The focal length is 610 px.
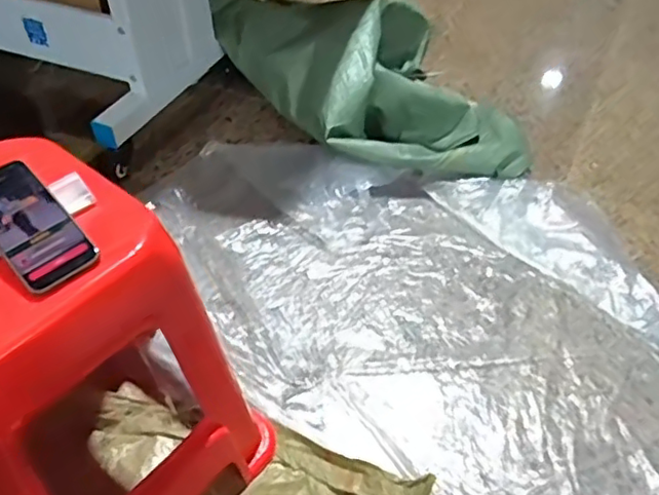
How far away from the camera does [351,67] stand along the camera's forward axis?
1.419 metres

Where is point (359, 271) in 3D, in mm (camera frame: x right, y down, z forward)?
(62, 49, 1280)

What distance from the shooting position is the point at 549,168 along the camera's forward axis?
152.7 cm

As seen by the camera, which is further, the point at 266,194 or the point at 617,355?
the point at 266,194

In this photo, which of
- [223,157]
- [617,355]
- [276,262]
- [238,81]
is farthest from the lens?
[238,81]

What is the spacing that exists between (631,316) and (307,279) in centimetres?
62.2

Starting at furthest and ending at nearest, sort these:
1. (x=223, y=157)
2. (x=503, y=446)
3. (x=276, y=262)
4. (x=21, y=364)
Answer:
(x=223, y=157) → (x=276, y=262) → (x=503, y=446) → (x=21, y=364)

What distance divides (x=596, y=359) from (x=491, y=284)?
0.762ft

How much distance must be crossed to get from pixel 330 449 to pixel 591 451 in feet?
1.374

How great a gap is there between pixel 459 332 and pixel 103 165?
2.994ft

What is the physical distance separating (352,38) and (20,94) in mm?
1204

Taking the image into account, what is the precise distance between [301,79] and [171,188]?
0.398 metres

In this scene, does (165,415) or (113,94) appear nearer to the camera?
(165,415)

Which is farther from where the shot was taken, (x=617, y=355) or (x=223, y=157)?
(x=223, y=157)

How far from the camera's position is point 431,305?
1224 mm

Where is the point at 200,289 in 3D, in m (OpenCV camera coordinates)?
(-0.262, 0.084, 1.241)

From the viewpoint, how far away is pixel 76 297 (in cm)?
59.5

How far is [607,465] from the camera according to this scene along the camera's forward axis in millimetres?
1009

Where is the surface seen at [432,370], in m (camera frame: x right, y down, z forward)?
(0.183, 0.218, 1.120)

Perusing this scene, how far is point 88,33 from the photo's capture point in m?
1.430

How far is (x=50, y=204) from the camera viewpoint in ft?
2.059

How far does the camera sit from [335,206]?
4.404 feet

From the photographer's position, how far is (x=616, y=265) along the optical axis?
1.278 m
